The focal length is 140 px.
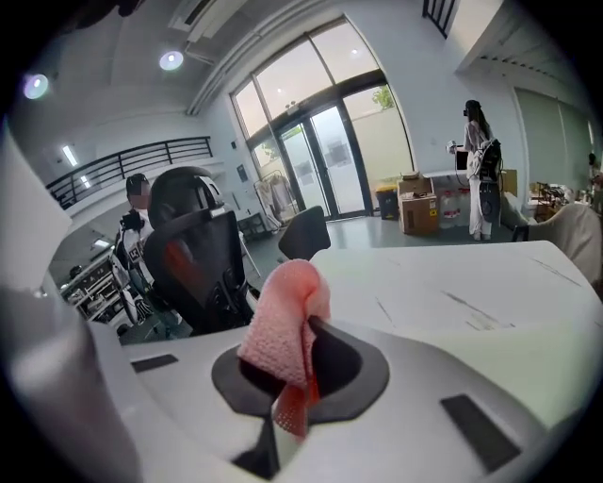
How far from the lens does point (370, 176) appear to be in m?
2.527

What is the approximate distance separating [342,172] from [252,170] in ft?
7.769

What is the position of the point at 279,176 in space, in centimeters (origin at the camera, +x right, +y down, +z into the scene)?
(-58.1, -156.1, 298.8)

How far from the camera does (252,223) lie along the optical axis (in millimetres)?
4043

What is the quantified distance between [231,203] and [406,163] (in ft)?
15.791

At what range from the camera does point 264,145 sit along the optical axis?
10.293ft

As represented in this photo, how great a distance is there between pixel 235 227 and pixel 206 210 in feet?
0.951

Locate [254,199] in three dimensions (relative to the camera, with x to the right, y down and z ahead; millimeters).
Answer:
(-1402, -1305, 3740)

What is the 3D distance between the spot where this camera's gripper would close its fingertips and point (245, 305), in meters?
0.539

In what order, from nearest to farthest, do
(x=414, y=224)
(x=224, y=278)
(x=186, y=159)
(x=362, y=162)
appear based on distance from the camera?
(x=224, y=278) < (x=414, y=224) < (x=362, y=162) < (x=186, y=159)

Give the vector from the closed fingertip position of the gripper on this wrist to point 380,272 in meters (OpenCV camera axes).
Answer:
(0.167, 0.002, 0.176)

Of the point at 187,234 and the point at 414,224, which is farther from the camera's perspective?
the point at 414,224

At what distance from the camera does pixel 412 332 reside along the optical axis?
5.82 inches

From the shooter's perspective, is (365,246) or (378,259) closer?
(378,259)

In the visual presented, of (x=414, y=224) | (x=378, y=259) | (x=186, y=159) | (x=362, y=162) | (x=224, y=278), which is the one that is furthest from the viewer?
(x=186, y=159)

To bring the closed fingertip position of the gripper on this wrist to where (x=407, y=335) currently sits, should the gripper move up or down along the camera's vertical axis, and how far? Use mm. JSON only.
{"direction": "down", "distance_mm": 66}

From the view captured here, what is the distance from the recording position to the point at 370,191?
8.730 feet

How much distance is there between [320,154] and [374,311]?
3.245 meters

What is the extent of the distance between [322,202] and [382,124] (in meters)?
2.012

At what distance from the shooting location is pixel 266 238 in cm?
386.4

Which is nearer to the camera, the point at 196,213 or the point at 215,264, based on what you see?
the point at 196,213

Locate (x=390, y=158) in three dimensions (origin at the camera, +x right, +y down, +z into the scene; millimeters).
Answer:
(1591, -1632, 2183)

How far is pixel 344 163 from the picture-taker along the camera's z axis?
2.620 metres

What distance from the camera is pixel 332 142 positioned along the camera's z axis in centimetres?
250.8

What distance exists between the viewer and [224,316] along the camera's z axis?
504mm

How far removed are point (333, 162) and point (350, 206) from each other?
100.2cm

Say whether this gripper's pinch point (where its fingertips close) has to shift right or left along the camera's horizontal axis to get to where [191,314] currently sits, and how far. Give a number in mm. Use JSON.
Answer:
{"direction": "left", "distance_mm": 326}
